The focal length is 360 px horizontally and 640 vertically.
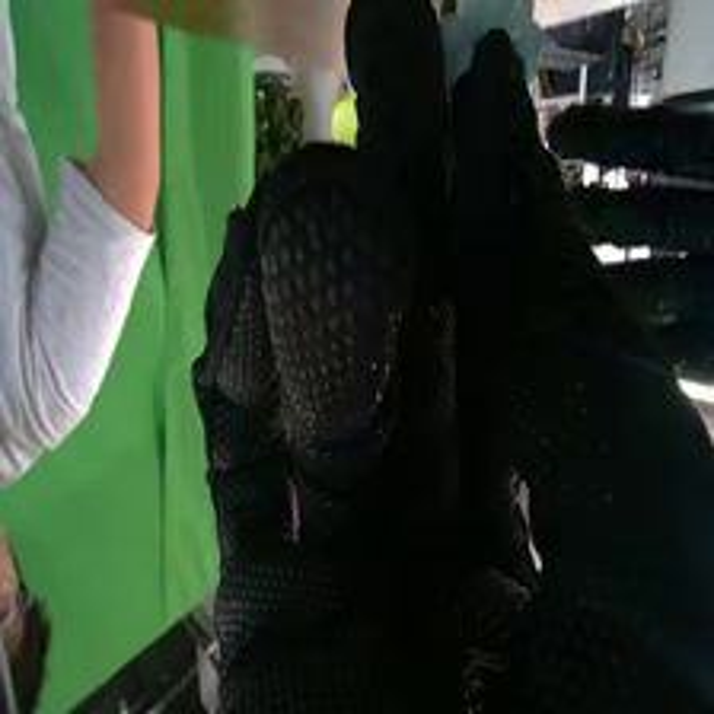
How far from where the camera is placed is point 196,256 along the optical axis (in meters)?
1.246

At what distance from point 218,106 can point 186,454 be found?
2.310ft

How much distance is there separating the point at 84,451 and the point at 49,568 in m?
0.210

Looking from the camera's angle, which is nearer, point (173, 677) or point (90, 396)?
point (90, 396)

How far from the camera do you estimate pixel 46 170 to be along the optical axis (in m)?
0.948

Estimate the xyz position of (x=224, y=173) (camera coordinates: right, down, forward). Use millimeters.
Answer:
(-489, -366, 1291)

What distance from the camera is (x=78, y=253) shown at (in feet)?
1.833

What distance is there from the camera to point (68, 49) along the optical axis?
0.960m

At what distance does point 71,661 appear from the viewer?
111.2 cm

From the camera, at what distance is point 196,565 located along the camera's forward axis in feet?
4.460

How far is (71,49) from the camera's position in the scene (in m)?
0.966

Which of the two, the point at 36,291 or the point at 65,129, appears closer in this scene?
the point at 36,291

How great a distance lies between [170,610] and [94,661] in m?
0.231

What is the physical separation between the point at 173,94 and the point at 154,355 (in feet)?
1.573

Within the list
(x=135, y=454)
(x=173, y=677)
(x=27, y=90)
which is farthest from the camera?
(x=173, y=677)

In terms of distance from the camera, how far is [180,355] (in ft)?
4.095

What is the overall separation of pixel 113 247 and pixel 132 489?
0.808 meters

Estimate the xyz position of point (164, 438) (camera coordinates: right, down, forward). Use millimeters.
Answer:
(-683, 164, 1244)

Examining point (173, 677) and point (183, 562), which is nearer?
point (183, 562)

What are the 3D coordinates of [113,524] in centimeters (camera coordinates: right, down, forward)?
(-80.8, 31.2, 116.5)

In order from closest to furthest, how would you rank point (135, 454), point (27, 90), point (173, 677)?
1. point (27, 90)
2. point (135, 454)
3. point (173, 677)

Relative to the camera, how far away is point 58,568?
1.072m

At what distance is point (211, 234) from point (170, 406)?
0.368m
